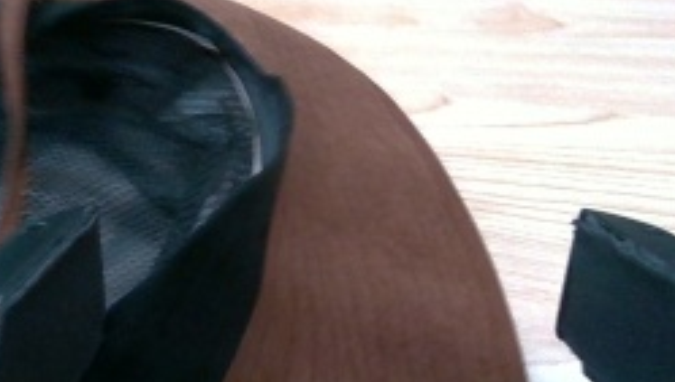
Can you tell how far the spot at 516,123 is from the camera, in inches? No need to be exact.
10 in
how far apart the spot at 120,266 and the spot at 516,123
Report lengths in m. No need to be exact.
0.16 m
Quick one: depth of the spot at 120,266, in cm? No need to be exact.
19 cm
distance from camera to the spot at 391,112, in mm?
254 mm
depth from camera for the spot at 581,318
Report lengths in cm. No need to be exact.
9 cm
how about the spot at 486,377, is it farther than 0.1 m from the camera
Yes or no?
yes
